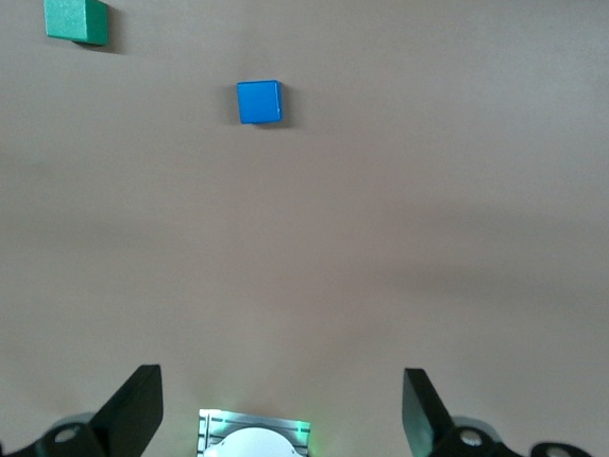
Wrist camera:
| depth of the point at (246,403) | 27.9 in. |
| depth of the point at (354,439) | 28.7 in. |
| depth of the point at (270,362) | 26.8 in. |
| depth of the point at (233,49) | 21.0 in. |
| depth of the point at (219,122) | 22.1 in. |
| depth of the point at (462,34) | 20.4 in. |
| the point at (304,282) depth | 24.9 in. |
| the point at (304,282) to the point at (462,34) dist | 15.9 in. |
